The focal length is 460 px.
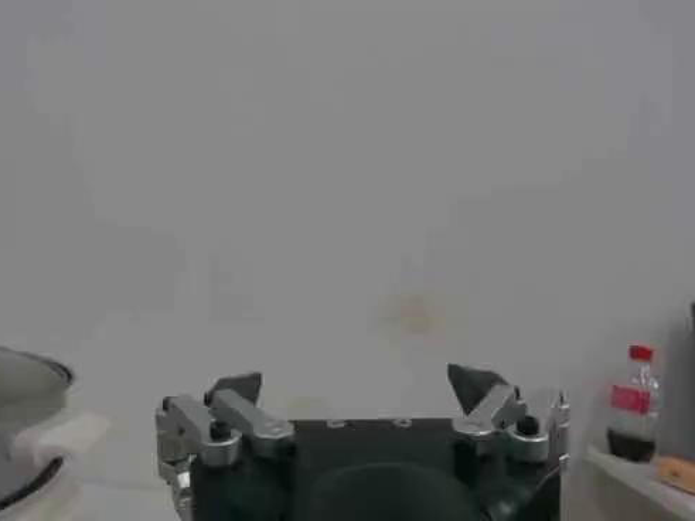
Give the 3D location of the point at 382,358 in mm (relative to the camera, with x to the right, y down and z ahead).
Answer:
(54, 151, 712)

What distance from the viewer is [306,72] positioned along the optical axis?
72.1cm

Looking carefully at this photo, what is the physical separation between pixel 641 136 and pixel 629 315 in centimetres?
28.8

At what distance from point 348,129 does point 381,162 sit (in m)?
0.071

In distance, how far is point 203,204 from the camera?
711 mm

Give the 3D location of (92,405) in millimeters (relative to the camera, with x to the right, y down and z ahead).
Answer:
(-392, 222, 690)

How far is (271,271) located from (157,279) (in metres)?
0.177

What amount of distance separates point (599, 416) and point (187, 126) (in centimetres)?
78.6

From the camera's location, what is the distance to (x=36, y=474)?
35.1 centimetres

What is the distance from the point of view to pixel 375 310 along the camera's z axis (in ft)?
2.344

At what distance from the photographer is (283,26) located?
0.723 meters

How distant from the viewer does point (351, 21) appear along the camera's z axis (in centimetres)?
72.7

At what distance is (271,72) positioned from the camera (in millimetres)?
719

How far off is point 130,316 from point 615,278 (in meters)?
0.765

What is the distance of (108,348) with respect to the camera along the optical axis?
699 millimetres

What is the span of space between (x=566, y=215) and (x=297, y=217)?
0.425 m

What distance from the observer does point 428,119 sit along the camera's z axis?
2.391 feet

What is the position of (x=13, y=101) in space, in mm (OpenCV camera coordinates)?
(-527, -251, 709)
